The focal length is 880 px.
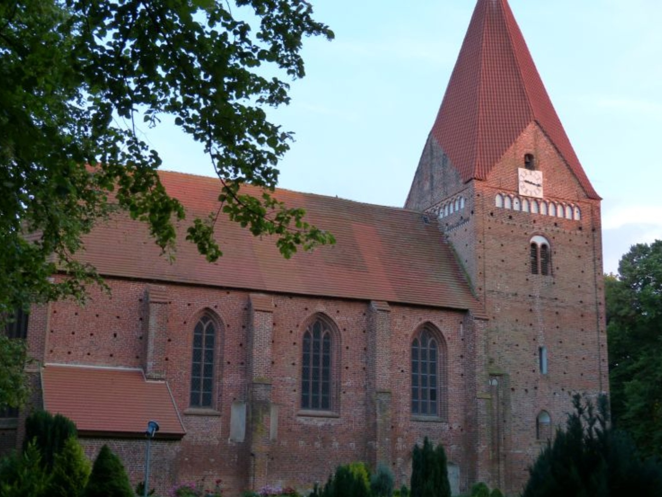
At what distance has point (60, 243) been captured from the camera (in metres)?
13.6

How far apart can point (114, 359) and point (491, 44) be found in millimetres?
19301

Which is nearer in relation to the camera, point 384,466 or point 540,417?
point 384,466

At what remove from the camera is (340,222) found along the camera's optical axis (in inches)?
1276

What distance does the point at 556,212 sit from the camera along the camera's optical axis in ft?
109

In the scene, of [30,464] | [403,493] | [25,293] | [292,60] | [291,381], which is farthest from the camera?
[291,381]

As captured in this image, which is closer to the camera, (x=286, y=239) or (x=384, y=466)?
(x=286, y=239)

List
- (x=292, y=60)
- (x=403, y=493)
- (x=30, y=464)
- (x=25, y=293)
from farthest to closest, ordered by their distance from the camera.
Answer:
(x=403, y=493), (x=30, y=464), (x=25, y=293), (x=292, y=60)

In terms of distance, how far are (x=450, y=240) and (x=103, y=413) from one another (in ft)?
49.3

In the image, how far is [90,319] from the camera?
1009 inches

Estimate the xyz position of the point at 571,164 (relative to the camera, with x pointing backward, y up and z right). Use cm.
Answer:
(-3401, 324, 929)

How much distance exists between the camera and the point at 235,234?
97.6ft

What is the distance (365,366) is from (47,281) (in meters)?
16.3

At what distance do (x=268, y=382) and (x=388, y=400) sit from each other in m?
4.11

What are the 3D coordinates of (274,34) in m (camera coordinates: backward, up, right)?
(-10.05, 2.45, -0.65)

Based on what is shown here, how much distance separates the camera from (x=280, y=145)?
10407 millimetres

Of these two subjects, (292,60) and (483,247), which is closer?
(292,60)

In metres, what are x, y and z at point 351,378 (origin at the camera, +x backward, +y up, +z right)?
(-28.73, -4.24, 0.68)

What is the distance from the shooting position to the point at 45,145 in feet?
26.6

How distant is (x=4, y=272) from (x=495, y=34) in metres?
27.3

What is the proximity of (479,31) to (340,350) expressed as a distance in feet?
48.4

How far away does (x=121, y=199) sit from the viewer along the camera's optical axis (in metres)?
10.6

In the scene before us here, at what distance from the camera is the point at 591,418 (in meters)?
9.16
